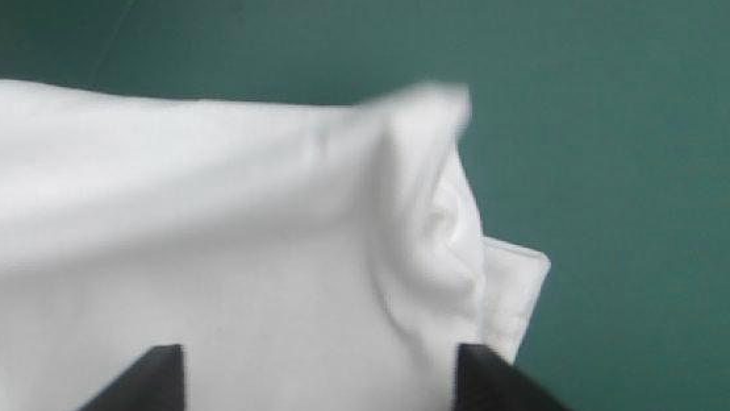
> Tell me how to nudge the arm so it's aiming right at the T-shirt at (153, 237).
left by 4.0 centimetres and up by 1.2 centimetres
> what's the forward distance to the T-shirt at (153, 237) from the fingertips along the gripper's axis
approximately 4.7 centimetres
